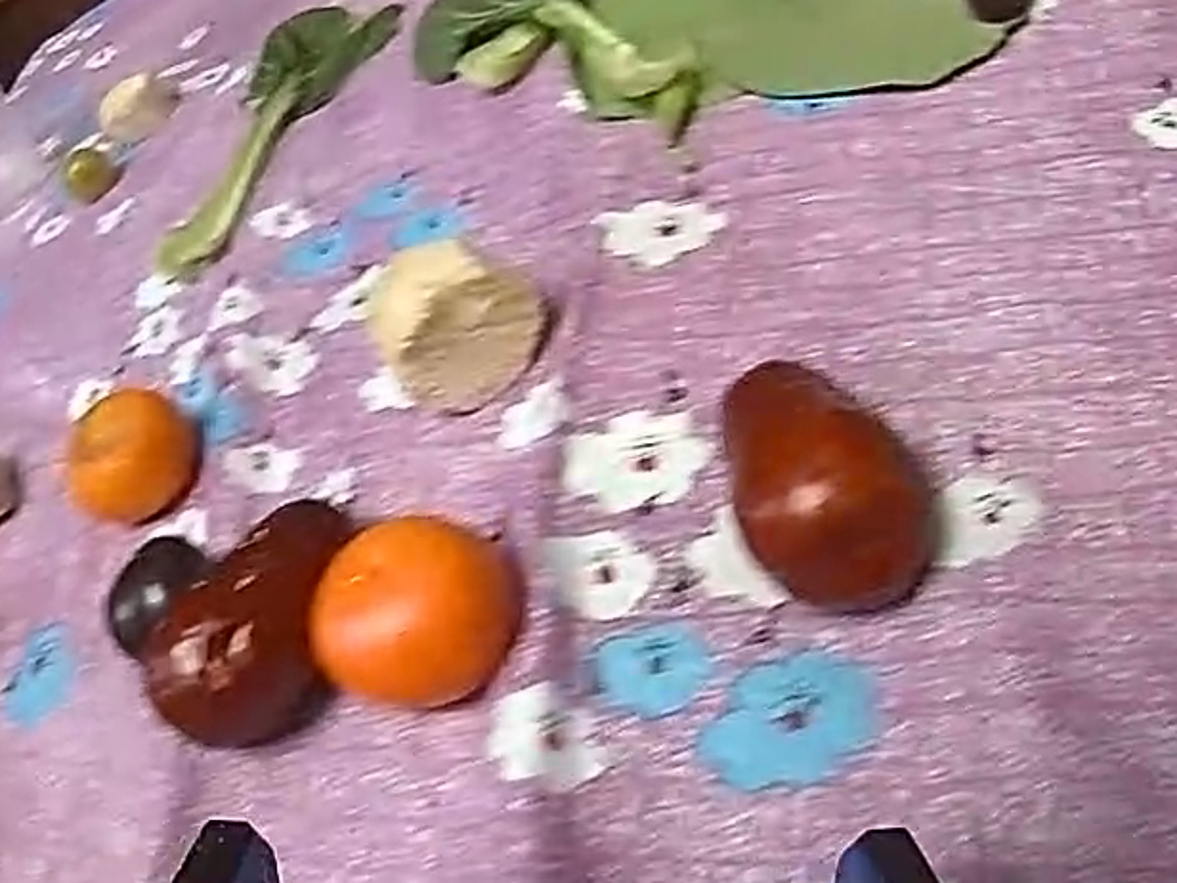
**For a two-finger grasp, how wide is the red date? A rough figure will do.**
To fit around the red date, the fingers should spread 28 mm.

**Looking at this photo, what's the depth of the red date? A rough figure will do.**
The camera sees the red date at a depth of 162 mm.

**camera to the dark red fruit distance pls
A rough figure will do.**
In camera coordinates, the dark red fruit has a depth of 199 mm.

